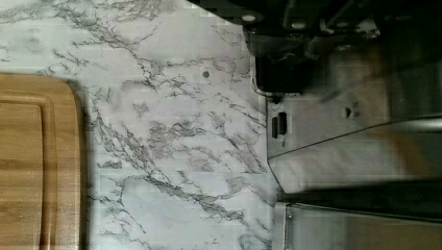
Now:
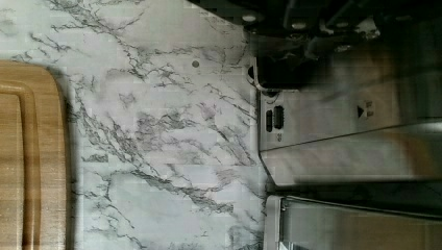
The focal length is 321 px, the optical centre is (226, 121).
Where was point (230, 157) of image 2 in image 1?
[240, 165]
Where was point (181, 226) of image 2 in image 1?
[191, 232]
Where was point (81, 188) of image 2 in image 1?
[96, 192]
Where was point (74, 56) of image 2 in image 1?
[92, 70]
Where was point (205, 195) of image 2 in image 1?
[216, 202]
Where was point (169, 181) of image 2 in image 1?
[179, 188]
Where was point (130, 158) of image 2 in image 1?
[143, 165]
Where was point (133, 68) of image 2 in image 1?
[147, 79]
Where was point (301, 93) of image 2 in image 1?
[302, 95]
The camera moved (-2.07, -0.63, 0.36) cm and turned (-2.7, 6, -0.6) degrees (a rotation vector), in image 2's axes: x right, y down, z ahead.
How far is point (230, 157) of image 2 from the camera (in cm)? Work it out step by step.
Same point in image 1: (240, 165)
Lens distortion: small
Without the rotation = (240, 165) rotated by (2.7, -6, 0.6) degrees = (206, 150)
Disparity in x = 206 − 230 = -24 px
Pixels from centre = 206 − 226 = -20 px
Depth = (focal length × move right − pixels from centre × move ahead) ÷ disparity = (321 × (-2.07) − (-20) × 0.36) ÷ (-24) = (-664.47 − (-7.2)) ÷ (-24) = -657.27 ÷ (-24) = 27.4 cm
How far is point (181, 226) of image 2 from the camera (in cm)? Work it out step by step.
Same point in image 1: (191, 232)
Lens distortion: small
Without the rotation = (191, 232) rotated by (2.7, -6, 0.6) degrees = (156, 217)
Disparity in x = 156 − 181 = -25 px
Pixels from centre = 156 − 226 = -70 px
Depth = (focal length × move right − pixels from centre × move ahead) ÷ disparity = (321 × (-2.07) − (-70) × 0.36) ÷ (-25) = (-664.47 − (-25.2)) ÷ (-25) = -639.27 ÷ (-25) = 25.6 cm
